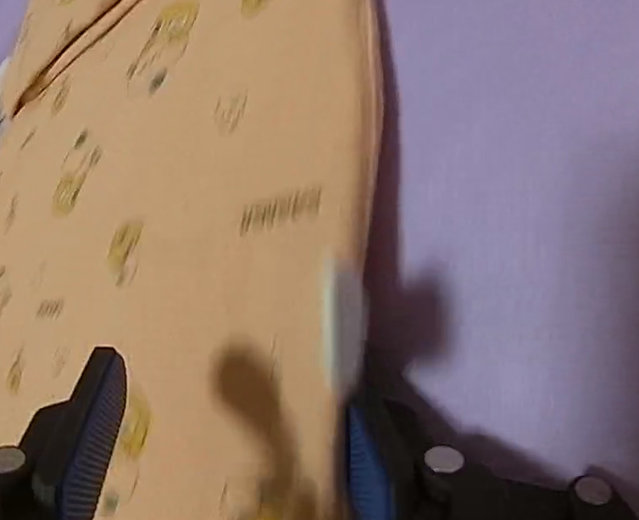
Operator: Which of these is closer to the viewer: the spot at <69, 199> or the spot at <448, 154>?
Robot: The spot at <448, 154>
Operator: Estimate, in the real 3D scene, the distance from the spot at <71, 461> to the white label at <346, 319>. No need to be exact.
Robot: Approximately 6 cm
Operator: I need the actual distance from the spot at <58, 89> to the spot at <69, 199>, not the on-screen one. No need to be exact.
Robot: Approximately 10 cm
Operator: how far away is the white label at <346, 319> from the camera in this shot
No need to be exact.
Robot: Approximately 10 cm
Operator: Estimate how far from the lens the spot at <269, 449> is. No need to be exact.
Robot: Approximately 12 cm
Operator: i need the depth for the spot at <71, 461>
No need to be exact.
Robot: Approximately 7 cm
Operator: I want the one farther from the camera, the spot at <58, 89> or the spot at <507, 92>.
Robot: The spot at <58, 89>
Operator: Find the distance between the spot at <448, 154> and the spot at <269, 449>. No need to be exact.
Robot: Approximately 8 cm
